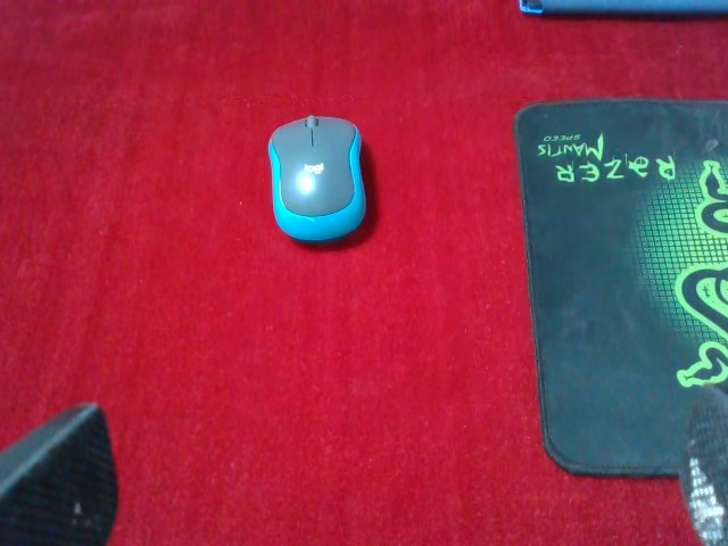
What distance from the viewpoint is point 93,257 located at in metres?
0.41

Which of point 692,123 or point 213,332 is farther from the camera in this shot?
point 692,123

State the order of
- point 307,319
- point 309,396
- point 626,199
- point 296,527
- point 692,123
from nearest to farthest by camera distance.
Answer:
point 296,527 < point 309,396 < point 307,319 < point 626,199 < point 692,123

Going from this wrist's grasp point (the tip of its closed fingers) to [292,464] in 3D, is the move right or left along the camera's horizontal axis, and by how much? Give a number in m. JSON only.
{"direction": "left", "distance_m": 0.042}

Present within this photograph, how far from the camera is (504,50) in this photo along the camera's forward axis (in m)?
0.49

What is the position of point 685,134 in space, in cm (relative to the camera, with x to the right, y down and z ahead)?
(19.9, -9.0, 44.0)

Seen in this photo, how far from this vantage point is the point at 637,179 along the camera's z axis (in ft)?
1.39

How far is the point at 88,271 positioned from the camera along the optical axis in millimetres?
409

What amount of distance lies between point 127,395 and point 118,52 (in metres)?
0.27

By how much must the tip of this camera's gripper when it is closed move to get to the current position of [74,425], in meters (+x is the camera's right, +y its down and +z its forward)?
(-0.045, -0.009, -0.025)

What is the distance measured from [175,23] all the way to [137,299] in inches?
9.34

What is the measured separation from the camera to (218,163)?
1.468 ft

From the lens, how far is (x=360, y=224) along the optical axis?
40.6 centimetres

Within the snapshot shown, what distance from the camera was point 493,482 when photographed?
337 millimetres

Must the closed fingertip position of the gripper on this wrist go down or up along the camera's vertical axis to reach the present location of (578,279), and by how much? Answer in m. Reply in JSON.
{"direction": "up", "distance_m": 0.029}

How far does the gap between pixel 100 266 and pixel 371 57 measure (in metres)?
0.23

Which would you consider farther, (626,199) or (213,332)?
(626,199)

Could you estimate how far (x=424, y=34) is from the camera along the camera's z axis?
0.50 m

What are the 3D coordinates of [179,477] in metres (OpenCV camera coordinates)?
(-0.031, 0.033, 0.113)

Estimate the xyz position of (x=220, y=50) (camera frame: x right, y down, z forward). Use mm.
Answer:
(-109, -164, 503)

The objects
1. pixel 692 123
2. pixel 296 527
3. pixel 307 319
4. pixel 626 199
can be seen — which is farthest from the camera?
pixel 692 123

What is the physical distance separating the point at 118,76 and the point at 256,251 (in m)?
0.19

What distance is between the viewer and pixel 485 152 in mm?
444

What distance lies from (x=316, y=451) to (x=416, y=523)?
0.06 metres

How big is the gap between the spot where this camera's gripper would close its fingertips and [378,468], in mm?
228

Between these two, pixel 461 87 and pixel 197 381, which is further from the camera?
pixel 461 87

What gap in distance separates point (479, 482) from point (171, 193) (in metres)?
0.26
